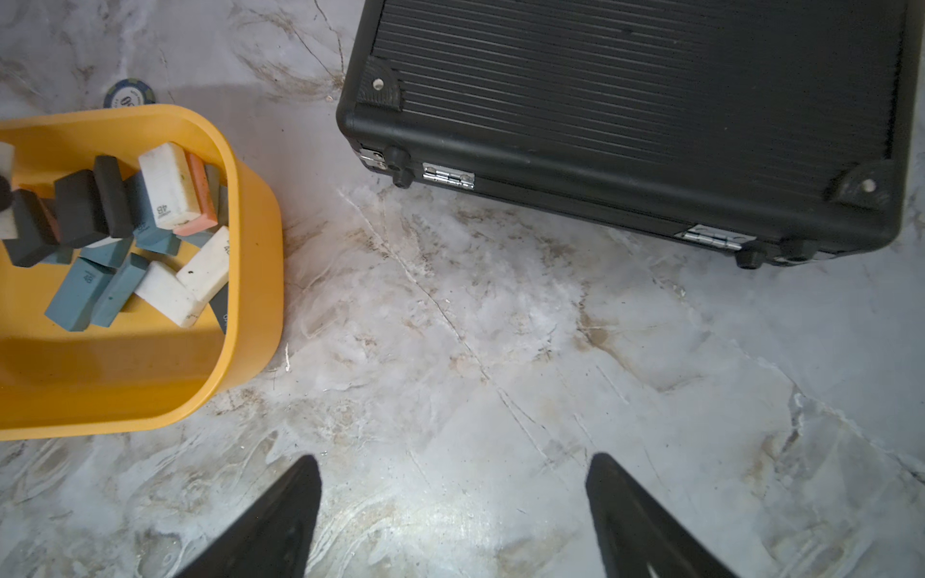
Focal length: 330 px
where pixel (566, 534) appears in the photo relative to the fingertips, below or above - below
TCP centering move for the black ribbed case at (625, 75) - 88 millimetres right and 104 millimetres up
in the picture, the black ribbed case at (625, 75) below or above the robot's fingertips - above
